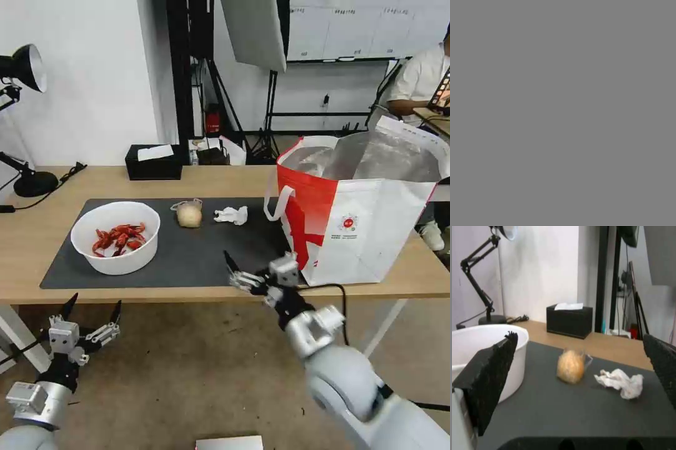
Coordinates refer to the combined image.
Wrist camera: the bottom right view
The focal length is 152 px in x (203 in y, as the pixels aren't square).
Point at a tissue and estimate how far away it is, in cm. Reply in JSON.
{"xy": [621, 381], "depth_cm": 38.3}
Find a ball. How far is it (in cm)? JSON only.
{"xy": [571, 365], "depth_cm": 39.7}
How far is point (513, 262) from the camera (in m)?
0.92
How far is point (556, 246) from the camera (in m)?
0.78
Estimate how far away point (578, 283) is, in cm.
78.5
